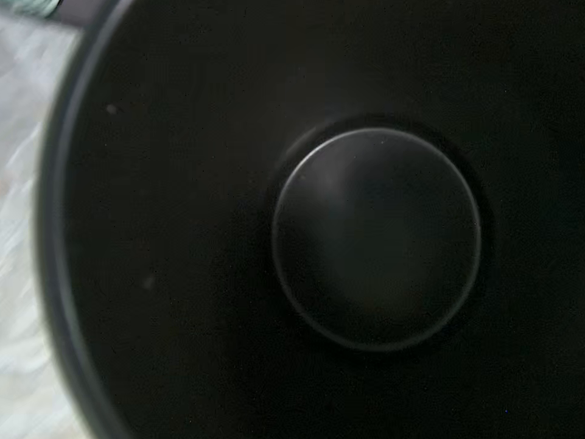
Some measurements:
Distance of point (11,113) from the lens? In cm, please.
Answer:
Its depth is about 46.4 centimetres.
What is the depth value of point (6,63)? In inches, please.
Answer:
I'd say 19.4 inches.
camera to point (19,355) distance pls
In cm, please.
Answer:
Its depth is about 36.4 centimetres.
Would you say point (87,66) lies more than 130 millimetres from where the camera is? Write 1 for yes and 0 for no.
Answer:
0
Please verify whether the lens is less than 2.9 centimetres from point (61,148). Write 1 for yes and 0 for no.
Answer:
0
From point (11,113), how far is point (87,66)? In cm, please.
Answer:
Around 47.4 centimetres, point to point.
